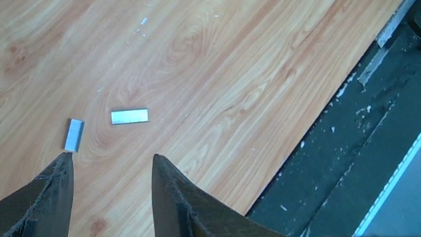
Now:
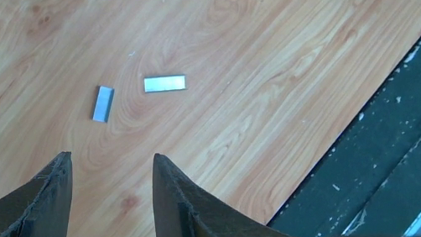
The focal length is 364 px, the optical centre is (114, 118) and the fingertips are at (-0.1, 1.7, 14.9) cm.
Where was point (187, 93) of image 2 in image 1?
[149, 124]
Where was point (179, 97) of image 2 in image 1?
[142, 128]
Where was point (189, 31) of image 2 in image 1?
[151, 70]
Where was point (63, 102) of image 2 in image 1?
[37, 133]
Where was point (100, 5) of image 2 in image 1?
[71, 46]
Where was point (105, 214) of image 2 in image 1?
out of view
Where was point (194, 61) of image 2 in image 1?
[156, 96]
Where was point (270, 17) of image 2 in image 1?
[221, 57]
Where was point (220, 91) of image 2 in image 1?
[179, 122]
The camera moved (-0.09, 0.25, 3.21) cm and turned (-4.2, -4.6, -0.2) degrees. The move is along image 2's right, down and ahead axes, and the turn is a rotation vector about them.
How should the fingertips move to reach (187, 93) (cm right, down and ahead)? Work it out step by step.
Match in image 1: (149, 124)
Lens distortion: small
Corrected for the turn = (149, 124) rotated by (4.2, 4.6, 0.2) degrees = (179, 97)
Disparity in x = 179 - 187 = -8 px, too small to triangulate
Estimated depth ~ 31.4 cm
Right of the camera = (x - centre x) * depth / focal length = (187 - 114) * 31.4 / 364 = 6.3 cm
Down from the camera = (y - centre y) * depth / focal length = (93 - 118) * 31.4 / 364 = -2.2 cm
From the fingertips = (right, down, depth) - fingertips = (6.3, -2.2, 31.4) - (-0.1, 1.7, 14.9) = (6.4, -3.9, 16.5) cm
Between the fingers? no
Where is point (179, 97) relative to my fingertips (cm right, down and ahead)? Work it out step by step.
Match in image 1: (142, 128)
Lens distortion: small
Corrected for the turn = (142, 128) rotated by (4.2, 4.6, 0.2) degrees = (172, 101)
Disparity in x = 172 - 179 = -7 px, too small to triangulate
Estimated depth ~ 31.3 cm
Right of the camera = (x - centre x) * depth / focal length = (179 - 114) * 31.3 / 364 = 5.6 cm
Down from the camera = (y - centre y) * depth / focal length = (97 - 118) * 31.3 / 364 = -1.8 cm
From the fingertips = (right, down, depth) - fingertips = (5.6, -1.8, 31.3) - (-0.1, 1.7, 14.9) = (5.7, -3.5, 16.4) cm
Between the fingers? no
